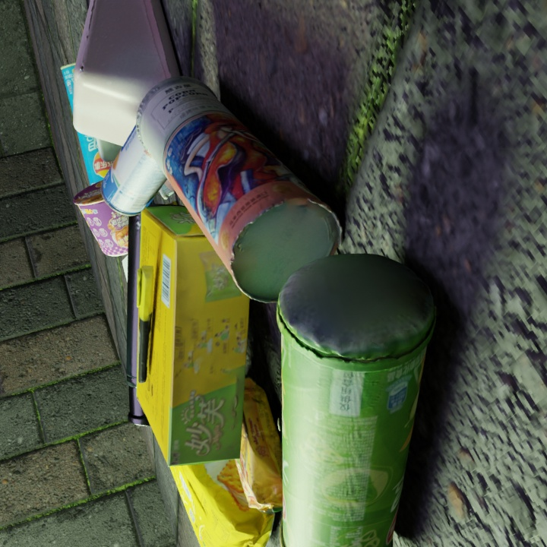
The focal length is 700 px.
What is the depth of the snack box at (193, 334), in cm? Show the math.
Opposite edges: (185, 208), (185, 464)
True size across the view: about 24.2 cm
Size in the image = 464 - 208 = 256 px
Depth = focal length * true size / size in the image = 700 * 24.2 / 256 = 66.2 cm
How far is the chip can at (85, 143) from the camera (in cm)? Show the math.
Opposite edges: (72, 63), (102, 180)
True size across the view: about 19.5 cm
Size in the image = sqrt((102 - 72)^2 + (180 - 63)^2) = 121 px
Depth = focal length * true size / size in the image = 700 * 19.5 / 121 = 112.8 cm
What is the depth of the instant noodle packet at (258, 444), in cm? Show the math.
Opposite edges: (256, 383), (258, 511)
True size across the view: about 12.6 cm
Size in the image = sqrt((258 - 256)^2 + (511 - 383)^2) = 128 px
Depth = focal length * true size / size in the image = 700 * 12.6 / 128 = 68.9 cm
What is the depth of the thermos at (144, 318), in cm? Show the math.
Opposite edges: (155, 206), (129, 420)
True size across the view: about 24.2 cm
Size in the image = sqrt((155 - 129)^2 + (420 - 206)^2) = 216 px
Depth = focal length * true size / size in the image = 700 * 24.2 / 216 = 78.4 cm
